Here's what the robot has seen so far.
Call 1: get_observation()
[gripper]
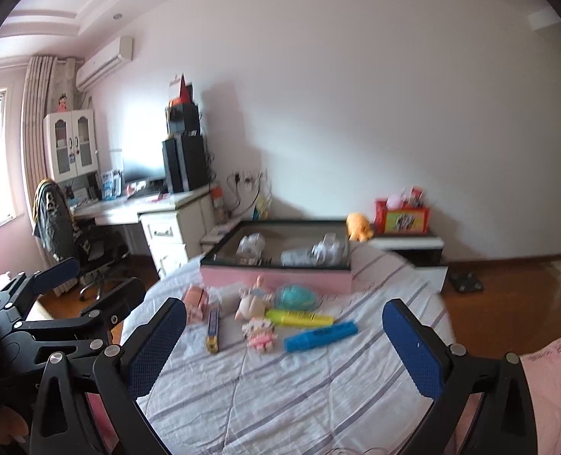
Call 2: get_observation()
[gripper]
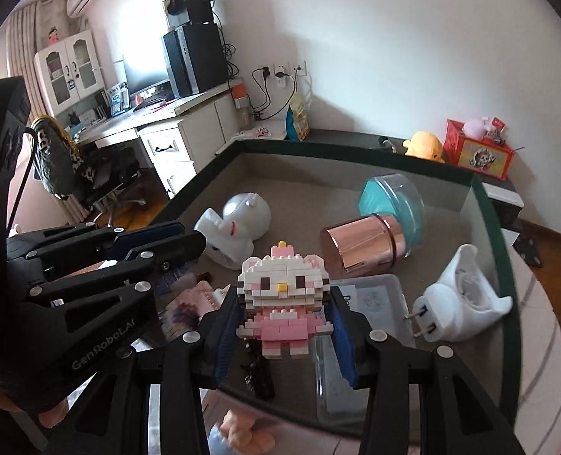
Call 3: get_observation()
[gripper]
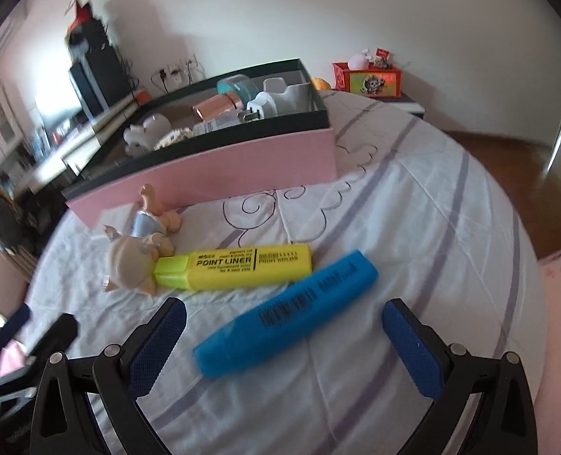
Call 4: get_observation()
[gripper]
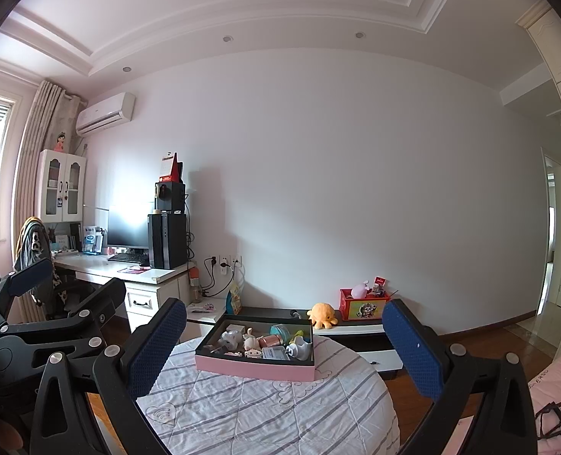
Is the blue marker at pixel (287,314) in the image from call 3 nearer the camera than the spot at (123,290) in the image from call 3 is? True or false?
true
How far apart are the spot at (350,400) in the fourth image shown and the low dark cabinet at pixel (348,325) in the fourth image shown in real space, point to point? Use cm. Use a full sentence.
The distance from the spot at (350,400) in the fourth image shown to the low dark cabinet at pixel (348,325) in the fourth image shown is 107.6 cm.
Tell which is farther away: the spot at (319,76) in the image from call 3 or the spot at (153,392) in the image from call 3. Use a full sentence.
Of the spot at (319,76) in the image from call 3 and the spot at (153,392) in the image from call 3, the one sitting further away is the spot at (319,76) in the image from call 3.
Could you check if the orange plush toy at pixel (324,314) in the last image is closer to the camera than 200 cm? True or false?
true
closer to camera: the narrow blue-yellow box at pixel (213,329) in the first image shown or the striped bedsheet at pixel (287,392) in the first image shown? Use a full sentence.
When the narrow blue-yellow box at pixel (213,329) in the first image shown and the striped bedsheet at pixel (287,392) in the first image shown are compared by distance to the camera, the closer is the striped bedsheet.
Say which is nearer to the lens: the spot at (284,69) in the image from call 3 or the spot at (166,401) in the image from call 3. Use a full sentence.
Of the spot at (284,69) in the image from call 3 and the spot at (166,401) in the image from call 3, the camera is closer to the spot at (166,401) in the image from call 3.
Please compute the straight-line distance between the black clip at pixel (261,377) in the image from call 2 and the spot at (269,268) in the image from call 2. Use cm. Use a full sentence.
distance from the black clip at pixel (261,377) in the image from call 2 to the spot at (269,268) in the image from call 2 is roughly 7.6 cm
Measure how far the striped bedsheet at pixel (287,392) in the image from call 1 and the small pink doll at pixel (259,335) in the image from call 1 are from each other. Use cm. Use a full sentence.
The striped bedsheet at pixel (287,392) in the image from call 1 and the small pink doll at pixel (259,335) in the image from call 1 sit about 9.2 cm from each other.
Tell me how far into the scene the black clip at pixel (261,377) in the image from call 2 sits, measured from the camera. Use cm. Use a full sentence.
Along the camera's viewing axis, the black clip at pixel (261,377) in the image from call 2 is 12.4 cm out.
